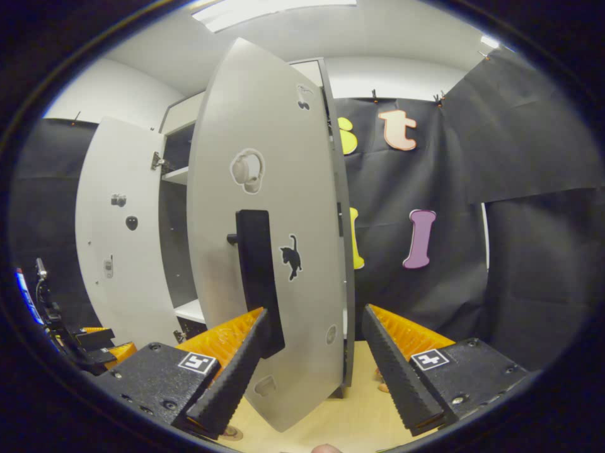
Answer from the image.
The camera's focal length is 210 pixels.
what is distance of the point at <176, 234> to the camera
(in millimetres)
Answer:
604 millimetres.
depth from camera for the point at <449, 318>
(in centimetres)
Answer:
74.2 centimetres.
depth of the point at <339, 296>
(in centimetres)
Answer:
35.2 centimetres.
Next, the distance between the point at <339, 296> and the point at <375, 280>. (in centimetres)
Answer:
60.3 centimetres.
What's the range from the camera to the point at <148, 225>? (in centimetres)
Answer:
47.9 centimetres.
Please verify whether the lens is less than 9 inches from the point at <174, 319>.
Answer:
Nope.
